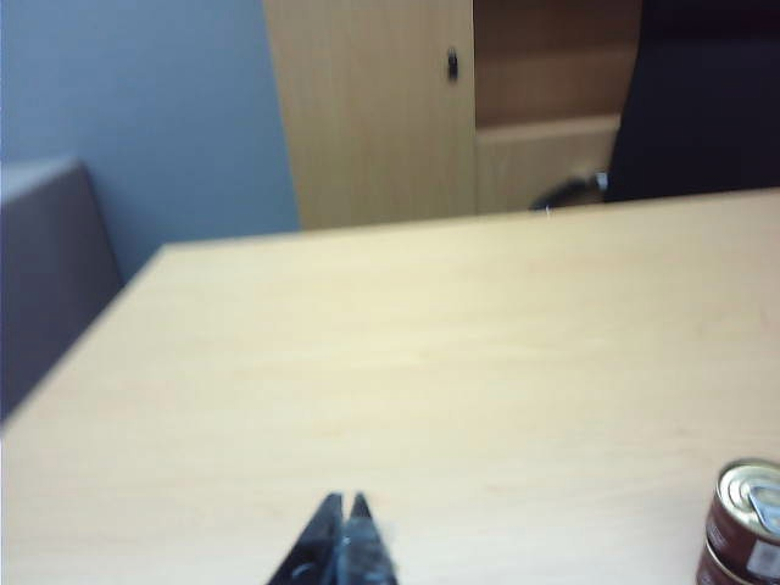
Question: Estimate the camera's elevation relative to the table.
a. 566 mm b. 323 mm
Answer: b.

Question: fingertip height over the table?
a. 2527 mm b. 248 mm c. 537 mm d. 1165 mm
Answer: b.

